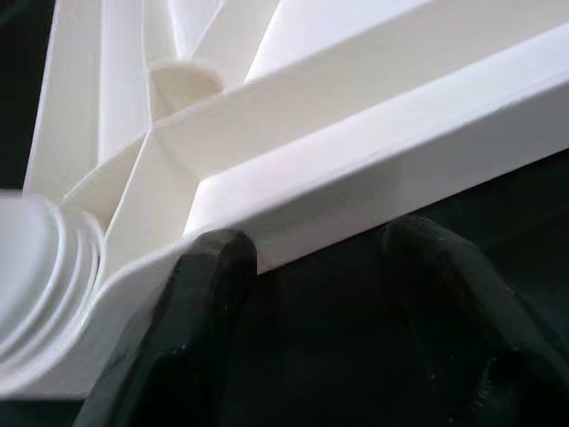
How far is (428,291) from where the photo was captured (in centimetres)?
7.4

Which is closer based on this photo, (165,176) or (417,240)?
(417,240)

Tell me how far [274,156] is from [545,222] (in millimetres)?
93

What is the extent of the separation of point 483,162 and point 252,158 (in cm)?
8.4

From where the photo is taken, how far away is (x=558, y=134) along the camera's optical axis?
10.1cm

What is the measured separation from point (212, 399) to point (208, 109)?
0.106 metres

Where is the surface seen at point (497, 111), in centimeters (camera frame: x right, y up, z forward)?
(5.1, 2.4, 8.7)

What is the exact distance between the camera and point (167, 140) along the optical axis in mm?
141

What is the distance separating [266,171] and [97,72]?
154 mm

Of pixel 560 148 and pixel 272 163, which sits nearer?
pixel 560 148

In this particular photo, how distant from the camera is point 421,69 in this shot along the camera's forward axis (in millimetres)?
134

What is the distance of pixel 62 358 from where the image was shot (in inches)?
3.18

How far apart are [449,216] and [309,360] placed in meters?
0.061

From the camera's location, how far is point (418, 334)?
3.15 inches

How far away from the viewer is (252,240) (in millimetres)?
107

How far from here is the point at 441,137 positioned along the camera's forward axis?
0.094 m

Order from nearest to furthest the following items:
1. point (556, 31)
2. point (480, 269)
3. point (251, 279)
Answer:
point (480, 269) < point (251, 279) < point (556, 31)

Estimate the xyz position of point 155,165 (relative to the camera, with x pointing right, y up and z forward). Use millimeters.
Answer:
(-47, 17, 136)

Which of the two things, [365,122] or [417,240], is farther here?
[365,122]

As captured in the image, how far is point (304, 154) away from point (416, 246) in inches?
2.94

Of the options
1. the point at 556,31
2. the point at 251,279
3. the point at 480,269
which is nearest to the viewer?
the point at 480,269

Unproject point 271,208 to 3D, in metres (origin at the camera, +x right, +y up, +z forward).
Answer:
(-0.004, 0.002, 0.105)

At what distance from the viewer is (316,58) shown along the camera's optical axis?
12.5 cm
